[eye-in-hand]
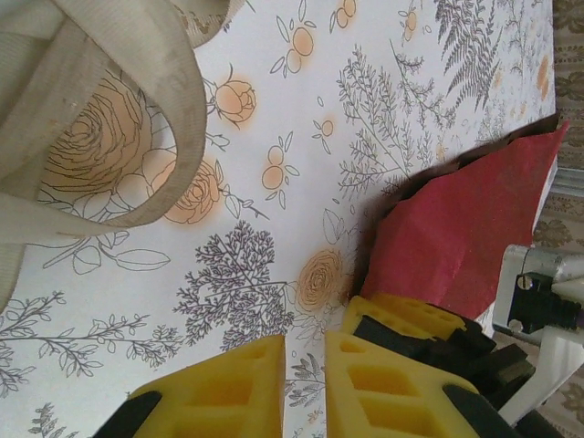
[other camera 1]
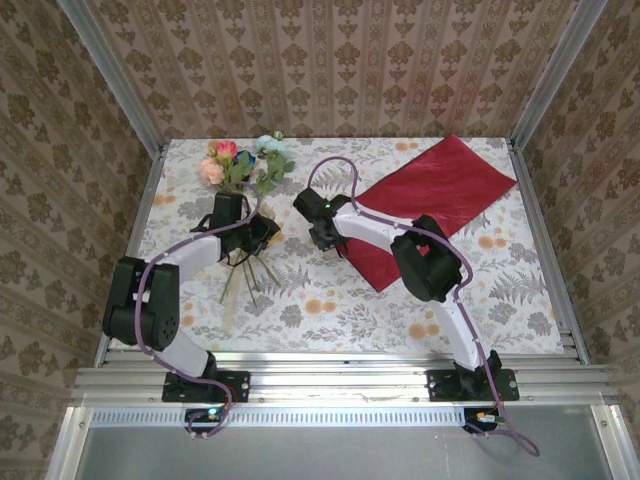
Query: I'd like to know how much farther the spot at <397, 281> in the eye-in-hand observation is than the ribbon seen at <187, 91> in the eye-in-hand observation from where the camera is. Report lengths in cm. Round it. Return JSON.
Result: {"result_cm": 14}
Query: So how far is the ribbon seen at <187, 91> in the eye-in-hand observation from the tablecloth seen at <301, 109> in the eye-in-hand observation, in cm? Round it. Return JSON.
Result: {"result_cm": 7}
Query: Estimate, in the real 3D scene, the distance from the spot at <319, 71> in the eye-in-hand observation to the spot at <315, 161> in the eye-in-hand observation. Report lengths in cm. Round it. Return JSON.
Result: {"result_cm": 4}
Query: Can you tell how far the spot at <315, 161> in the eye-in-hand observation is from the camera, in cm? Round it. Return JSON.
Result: {"result_cm": 18}
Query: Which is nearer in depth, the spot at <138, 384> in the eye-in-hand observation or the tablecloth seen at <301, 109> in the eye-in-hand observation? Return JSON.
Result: {"result": "spot at <138, 384> in the eye-in-hand observation"}
